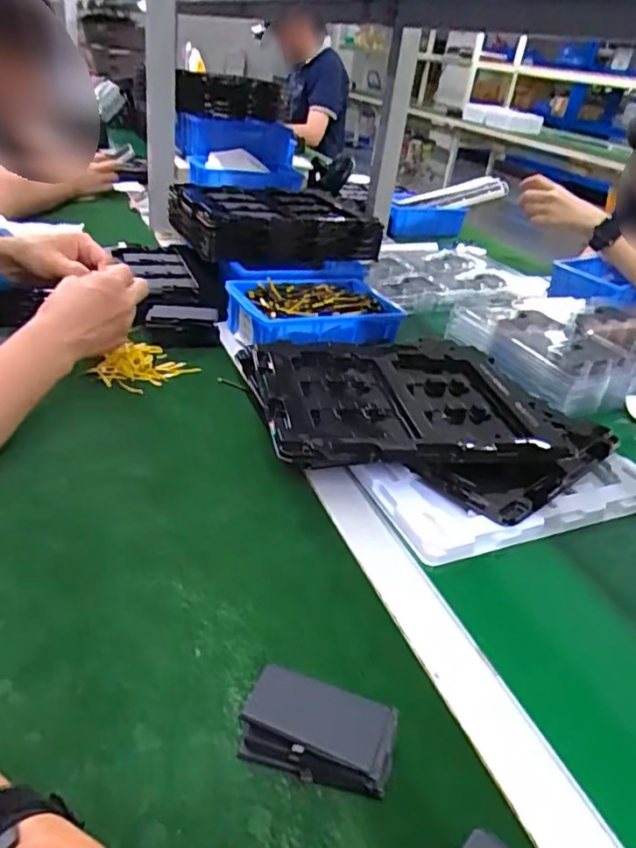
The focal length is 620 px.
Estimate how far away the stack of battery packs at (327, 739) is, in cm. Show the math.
Opposite edges: (240, 711), (392, 766)
True size ≈ 8.7 cm
Size in pixels = √((392 − 240)² + (766 − 711)²) = 162 px
Distance from the camera = focal length × true size / size in pixels = 620 × 8.7 / 162 = 33.3 cm
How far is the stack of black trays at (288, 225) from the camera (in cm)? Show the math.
Opposite edges: (170, 224), (383, 232)
True size ≈ 32.4 cm
Size in pixels = √((383 − 170)² + (232 − 224)²) = 213 px
Distance from the camera = focal length × true size / size in pixels = 620 × 32.4 / 213 = 94.3 cm
